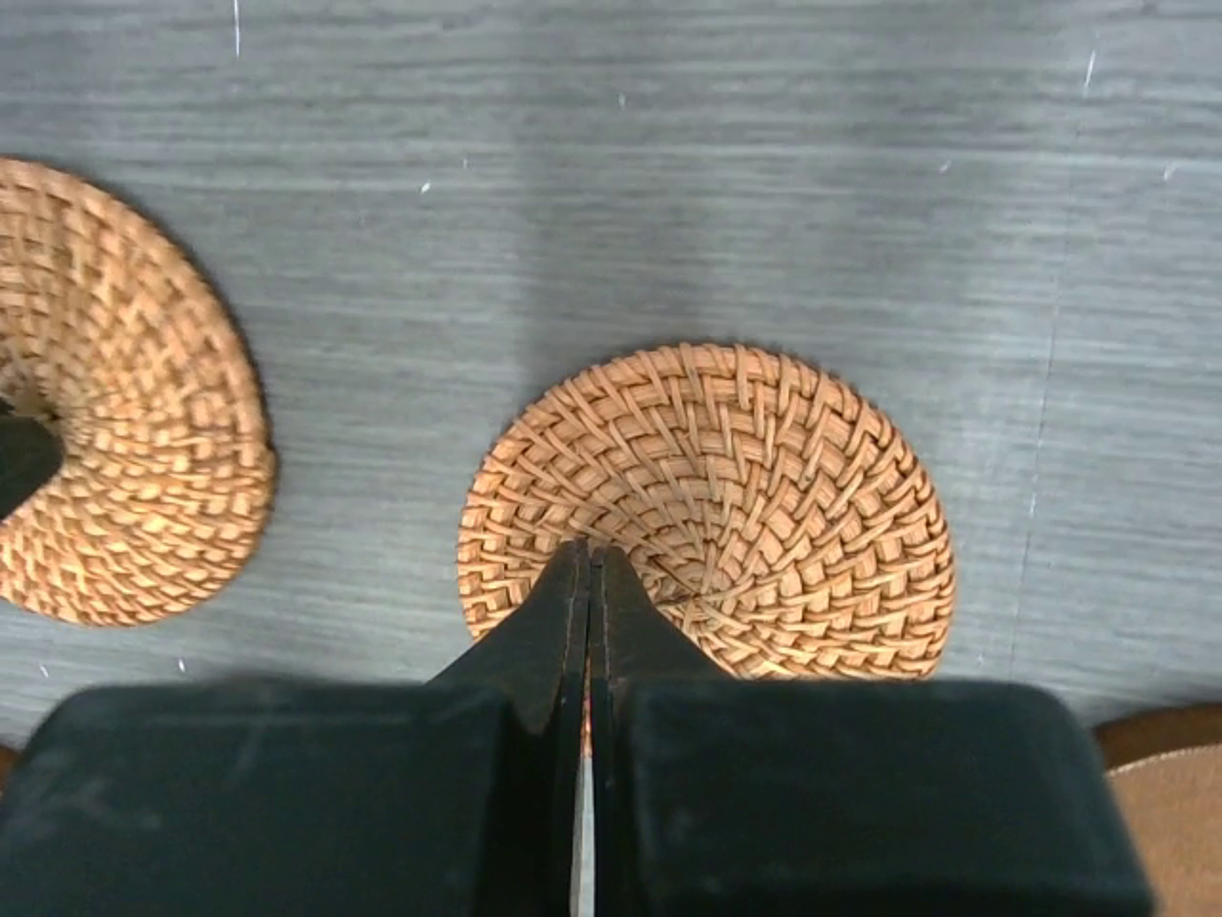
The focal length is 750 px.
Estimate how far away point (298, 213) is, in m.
0.144
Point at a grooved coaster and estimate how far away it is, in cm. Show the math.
Position in the image: (774, 514)
Edge pixels: (481, 472), (949, 543)
Span in pixels = √((949 − 481)² + (543 − 472)²) = 473 px
Real span ≈ 9.1 cm
Distance = focal length × real span / span in pixels = 750 × 9.1 / 473 = 14.4 cm
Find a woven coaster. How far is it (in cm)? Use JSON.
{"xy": [121, 348], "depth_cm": 15.5}
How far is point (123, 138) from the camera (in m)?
0.145
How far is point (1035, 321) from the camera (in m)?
0.129
